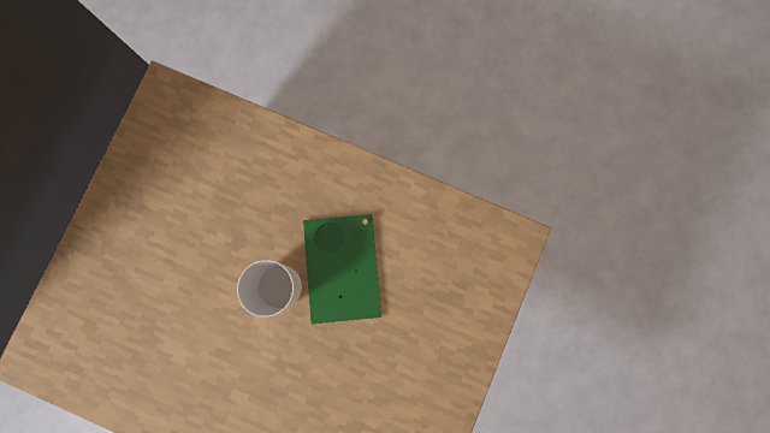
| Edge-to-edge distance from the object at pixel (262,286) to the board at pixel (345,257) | 11 mm |
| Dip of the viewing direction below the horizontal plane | 83° |
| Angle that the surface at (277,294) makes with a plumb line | 90° |
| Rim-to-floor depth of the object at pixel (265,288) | 101 mm |
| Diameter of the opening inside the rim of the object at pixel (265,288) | 79 mm |
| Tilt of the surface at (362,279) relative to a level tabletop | 1° |
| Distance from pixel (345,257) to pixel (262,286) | 145 mm |
